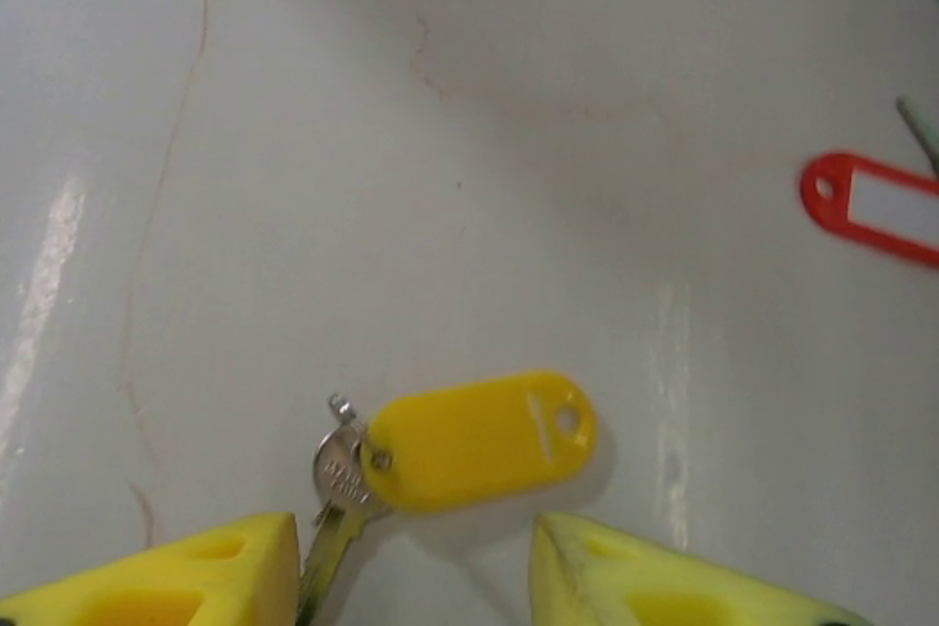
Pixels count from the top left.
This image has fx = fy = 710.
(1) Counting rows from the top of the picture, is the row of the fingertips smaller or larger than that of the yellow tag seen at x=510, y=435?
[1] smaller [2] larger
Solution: [2]
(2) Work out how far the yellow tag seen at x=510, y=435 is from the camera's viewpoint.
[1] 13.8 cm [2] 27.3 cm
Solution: [1]
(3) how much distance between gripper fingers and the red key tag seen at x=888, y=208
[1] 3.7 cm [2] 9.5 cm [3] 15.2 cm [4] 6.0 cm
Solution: [3]
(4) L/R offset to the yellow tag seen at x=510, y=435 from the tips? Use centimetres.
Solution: right by 1.9 cm
